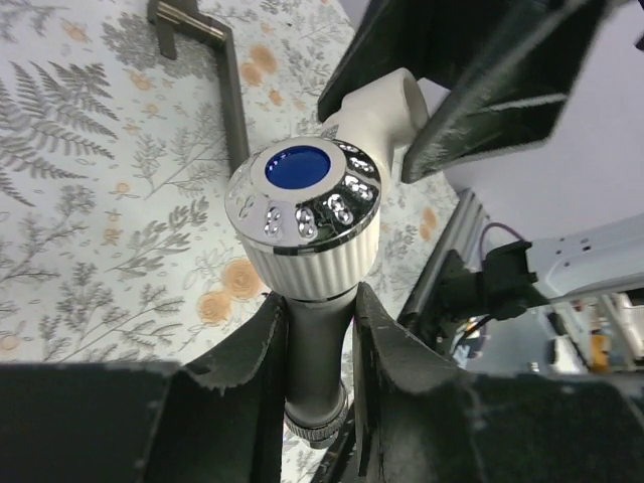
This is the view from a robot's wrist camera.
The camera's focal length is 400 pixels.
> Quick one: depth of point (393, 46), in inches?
It's about 7.8 inches away.
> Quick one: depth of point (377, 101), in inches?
It's about 5.9 inches away.
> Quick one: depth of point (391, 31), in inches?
It's about 7.5 inches away.
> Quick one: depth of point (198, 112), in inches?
It's about 15.5 inches away.
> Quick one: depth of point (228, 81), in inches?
It's about 16.1 inches away.
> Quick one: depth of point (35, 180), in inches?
It's about 10.9 inches away.
